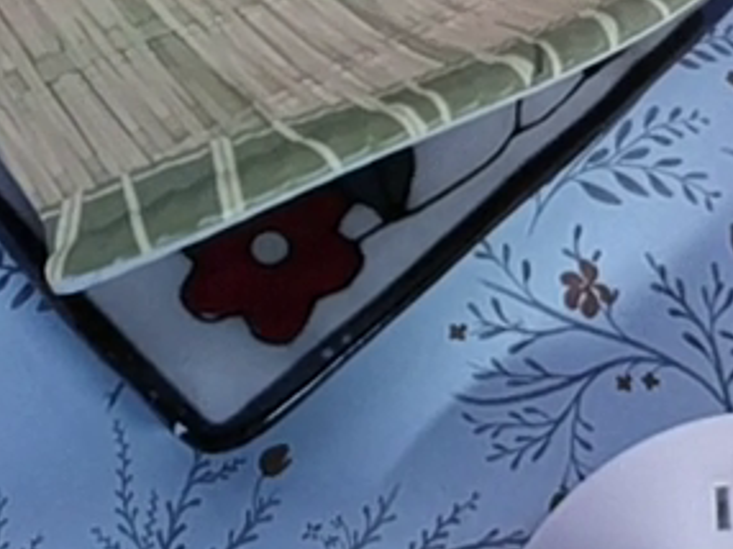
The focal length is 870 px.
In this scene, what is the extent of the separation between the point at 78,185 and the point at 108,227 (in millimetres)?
11

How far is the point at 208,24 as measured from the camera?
17.1 cm

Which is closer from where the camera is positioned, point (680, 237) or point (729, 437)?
point (729, 437)

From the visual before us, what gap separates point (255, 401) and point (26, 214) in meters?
0.058

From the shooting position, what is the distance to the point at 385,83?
16.3 centimetres

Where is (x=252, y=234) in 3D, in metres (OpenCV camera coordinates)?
(-0.023, -0.008, 0.176)

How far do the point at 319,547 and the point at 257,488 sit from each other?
1.7 cm

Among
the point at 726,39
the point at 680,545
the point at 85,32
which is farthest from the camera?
the point at 726,39

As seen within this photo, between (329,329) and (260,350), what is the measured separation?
14mm

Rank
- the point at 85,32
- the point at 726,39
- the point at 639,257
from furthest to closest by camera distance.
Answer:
the point at 726,39, the point at 639,257, the point at 85,32

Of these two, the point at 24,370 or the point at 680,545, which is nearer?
the point at 680,545

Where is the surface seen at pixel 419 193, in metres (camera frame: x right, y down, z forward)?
(0.011, -0.017, 0.179)

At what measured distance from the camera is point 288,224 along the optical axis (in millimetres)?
176

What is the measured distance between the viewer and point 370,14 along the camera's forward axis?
18.2cm

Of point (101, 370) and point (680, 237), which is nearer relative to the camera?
point (101, 370)

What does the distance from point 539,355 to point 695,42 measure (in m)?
0.092

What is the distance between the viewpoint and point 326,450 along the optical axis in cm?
17.4

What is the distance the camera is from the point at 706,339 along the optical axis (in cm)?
19.6

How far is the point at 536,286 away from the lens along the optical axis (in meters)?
0.194

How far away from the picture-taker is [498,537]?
17.3 cm

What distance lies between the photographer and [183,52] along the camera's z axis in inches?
6.49

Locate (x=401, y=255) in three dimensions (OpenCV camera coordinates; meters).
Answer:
(0.007, -0.004, 0.172)

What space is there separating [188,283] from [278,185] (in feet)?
0.114
